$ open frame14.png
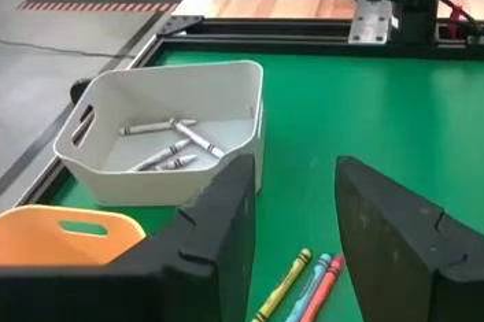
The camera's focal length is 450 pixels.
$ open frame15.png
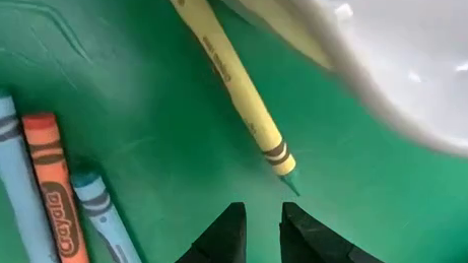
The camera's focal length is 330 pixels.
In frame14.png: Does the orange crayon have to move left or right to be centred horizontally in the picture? Left.
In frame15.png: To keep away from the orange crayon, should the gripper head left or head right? Right.
